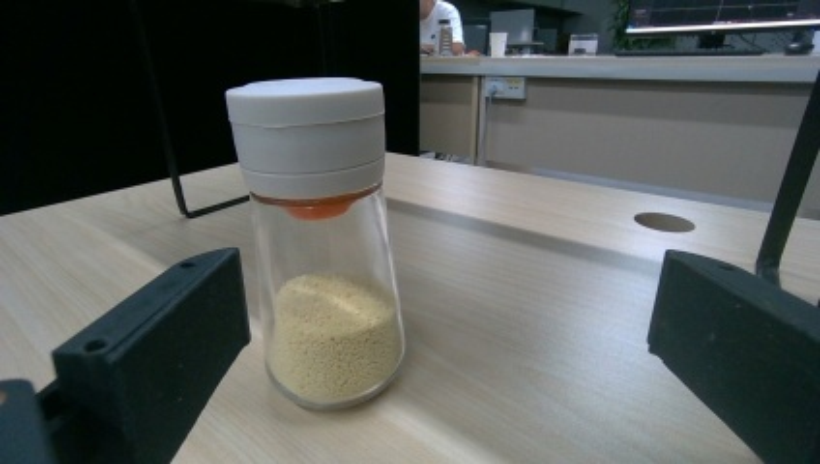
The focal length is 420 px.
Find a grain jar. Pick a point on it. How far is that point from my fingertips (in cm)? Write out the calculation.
Where the fingertips would meet: at (443, 256), depth ≈ 11.2 cm
Grain jar: at (323, 261), depth ≈ 15.1 cm
Forward = object depth - fingertip depth = 15.1 - 11.2 = 3.9 cm
Right of the fingertips ≈ -4.0 cm
Down from the fingertips ≈ 0.4 cm
Distance = sqrt(forward^2 + right^2 + down^2) = sqrt(3.9^2 + (-4.0)^2 + 0.4^2) = 5.6 cm
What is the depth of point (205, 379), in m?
0.079
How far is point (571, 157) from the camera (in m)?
1.652
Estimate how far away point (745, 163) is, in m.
1.305
